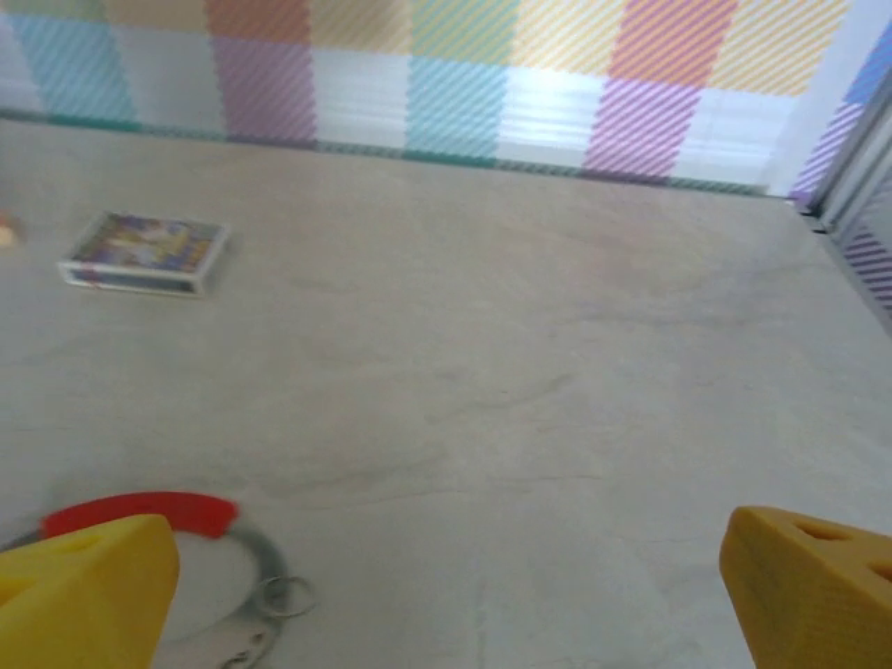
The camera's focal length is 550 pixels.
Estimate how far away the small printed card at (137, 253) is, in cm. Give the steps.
Physical size ≈ 8.9 cm
Edge pixels: (74, 247), (217, 261)
Size in the image = √((217 - 74)² + (261 - 247)²) = 144 px
Distance from the camera = focal length × physical size / size in the image = 550 × 8.9 / 144 = 34.0 cm
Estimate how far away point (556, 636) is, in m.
0.23
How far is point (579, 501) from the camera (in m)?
0.27
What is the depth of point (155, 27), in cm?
47.3
